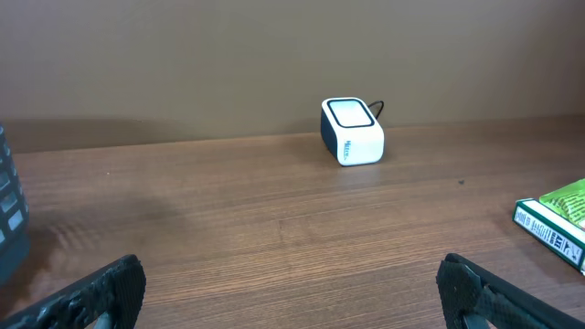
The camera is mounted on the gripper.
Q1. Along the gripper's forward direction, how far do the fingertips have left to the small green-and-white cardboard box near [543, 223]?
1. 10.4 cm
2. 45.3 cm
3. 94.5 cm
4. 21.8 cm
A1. 4

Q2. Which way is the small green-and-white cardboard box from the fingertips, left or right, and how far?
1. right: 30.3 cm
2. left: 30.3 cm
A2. 1

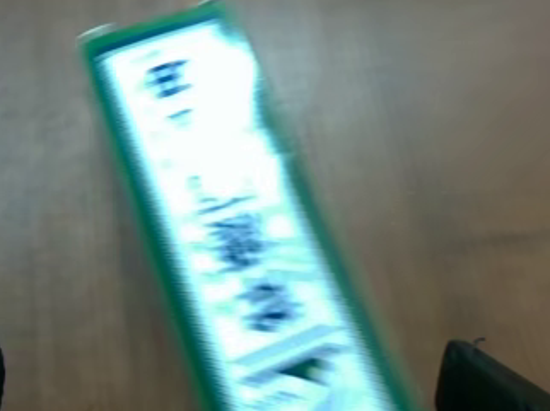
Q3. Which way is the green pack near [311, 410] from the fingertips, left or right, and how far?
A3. right: 1.4 cm

